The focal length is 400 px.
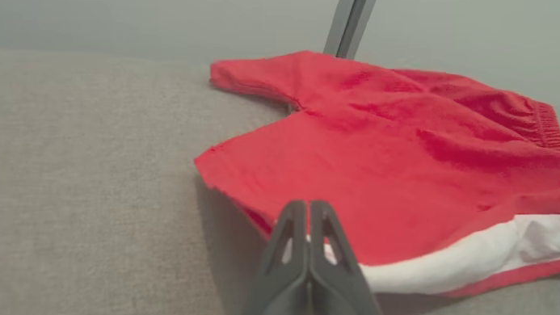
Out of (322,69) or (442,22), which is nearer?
(322,69)

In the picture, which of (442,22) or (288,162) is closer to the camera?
(288,162)

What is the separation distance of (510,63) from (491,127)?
666 millimetres

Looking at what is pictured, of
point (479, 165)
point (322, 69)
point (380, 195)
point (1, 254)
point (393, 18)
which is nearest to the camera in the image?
point (1, 254)

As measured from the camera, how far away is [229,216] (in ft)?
0.73

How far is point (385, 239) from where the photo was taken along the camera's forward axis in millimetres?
206

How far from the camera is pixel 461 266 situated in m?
0.18

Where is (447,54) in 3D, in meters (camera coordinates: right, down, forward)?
(0.343, -0.211, 0.795)

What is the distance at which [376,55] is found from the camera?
2.493ft

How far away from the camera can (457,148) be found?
0.938 feet

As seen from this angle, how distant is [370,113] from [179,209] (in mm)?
167

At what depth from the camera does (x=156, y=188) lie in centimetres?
22.7

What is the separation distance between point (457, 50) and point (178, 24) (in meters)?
0.54

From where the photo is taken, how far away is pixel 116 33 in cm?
60.8

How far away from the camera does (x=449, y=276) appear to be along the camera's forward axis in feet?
0.58

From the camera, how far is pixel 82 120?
0.862 ft

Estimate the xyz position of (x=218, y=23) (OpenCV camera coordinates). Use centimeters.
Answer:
(-9.3, -20.7, 63.6)

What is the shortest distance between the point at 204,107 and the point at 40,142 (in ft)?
0.36

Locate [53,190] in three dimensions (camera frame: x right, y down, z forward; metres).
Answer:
(-0.116, 0.017, 0.213)

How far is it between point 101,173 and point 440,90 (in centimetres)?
28.6

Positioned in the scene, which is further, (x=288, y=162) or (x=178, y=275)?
(x=288, y=162)

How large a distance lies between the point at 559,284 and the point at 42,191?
1.036 ft

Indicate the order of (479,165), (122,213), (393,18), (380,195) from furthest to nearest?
(393,18) > (479,165) > (380,195) > (122,213)
